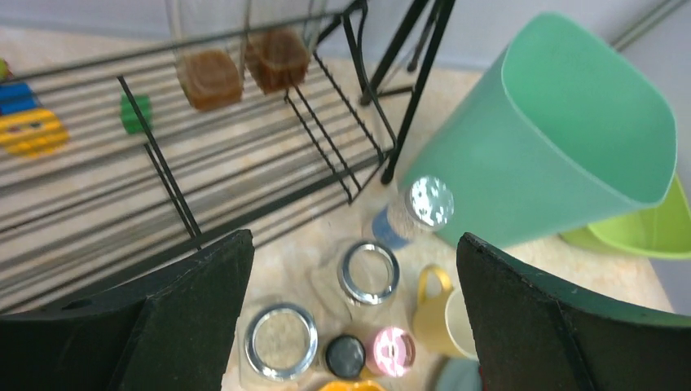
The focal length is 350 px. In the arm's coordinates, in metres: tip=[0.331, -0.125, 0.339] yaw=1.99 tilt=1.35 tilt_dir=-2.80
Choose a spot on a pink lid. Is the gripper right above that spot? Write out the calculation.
Pink lid: at (392, 345)
Going straight down, the gripper lands at: (281, 315)
Offset right in the image ~ 0.113 m
Offset up in the image ~ -0.025 m
Image right, in the arm's axes = (cos(yaw), sin(yaw)) = (cos(1.99), sin(1.99)) = (-0.407, 0.913)
Image up, in the arm's axes = (-sin(yaw), cos(yaw)) = (-0.913, -0.407)
Move = offset right * image right + offset up * image up = 0.113 * (-0.407, 0.913) + (-0.025) * (-0.913, -0.407) = (-0.023, 0.113) m
New position = tip + move = (0.331, -0.125) + (-0.023, 0.113) = (0.308, -0.012) m
Distance to move = sqrt((-0.023)**2 + 0.113**2) = 0.115 m
Lined up (within 0.02 m)? 0.115 >= 0.02, so no
